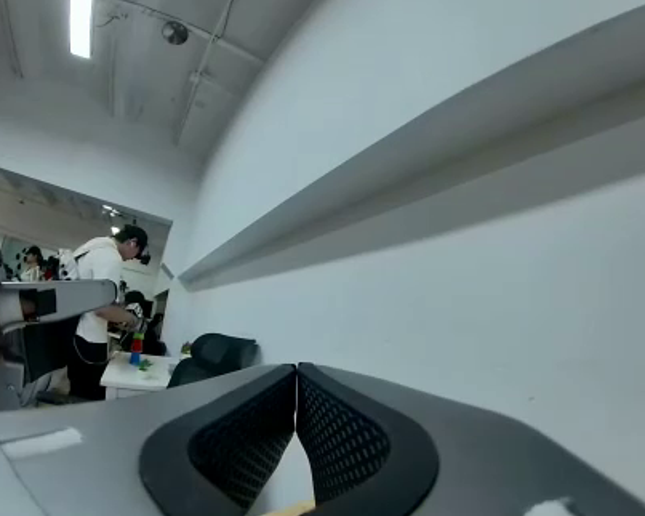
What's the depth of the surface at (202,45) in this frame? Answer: Looks like 148.1 cm.
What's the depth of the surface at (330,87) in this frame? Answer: Looks like 63.4 cm.
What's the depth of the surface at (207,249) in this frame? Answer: Looks like 135.9 cm.
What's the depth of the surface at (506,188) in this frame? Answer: Looks like 37.2 cm.
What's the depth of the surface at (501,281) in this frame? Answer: Looks like 35.8 cm.
